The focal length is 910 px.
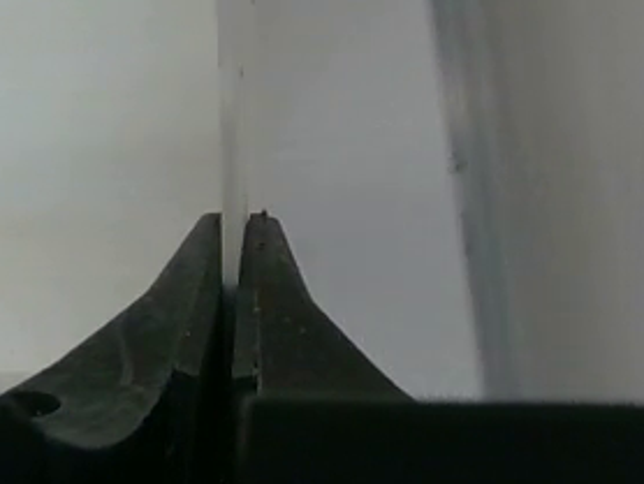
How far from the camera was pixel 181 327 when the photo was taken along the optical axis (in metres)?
0.096

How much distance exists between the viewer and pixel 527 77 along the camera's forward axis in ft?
1.218

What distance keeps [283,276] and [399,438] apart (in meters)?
0.080

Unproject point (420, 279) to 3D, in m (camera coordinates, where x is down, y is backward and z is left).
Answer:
(0.013, -0.357, -0.037)

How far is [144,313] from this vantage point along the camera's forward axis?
101 millimetres

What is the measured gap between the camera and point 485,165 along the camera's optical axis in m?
0.374

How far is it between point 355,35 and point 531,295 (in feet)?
0.443

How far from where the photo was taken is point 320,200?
334mm

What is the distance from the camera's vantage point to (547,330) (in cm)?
39.4

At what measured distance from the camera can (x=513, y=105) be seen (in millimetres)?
375

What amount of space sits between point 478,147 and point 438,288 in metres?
0.060

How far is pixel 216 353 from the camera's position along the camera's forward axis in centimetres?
9.5

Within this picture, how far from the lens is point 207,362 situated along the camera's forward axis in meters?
0.091

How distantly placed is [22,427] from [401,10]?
1.055ft

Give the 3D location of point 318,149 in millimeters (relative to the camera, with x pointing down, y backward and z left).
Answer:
(-34, -332, 2)

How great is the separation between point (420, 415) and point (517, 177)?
1.169ft

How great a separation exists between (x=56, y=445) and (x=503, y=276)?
352mm

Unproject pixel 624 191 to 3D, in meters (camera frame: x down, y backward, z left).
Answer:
(-0.020, -0.347, -0.113)
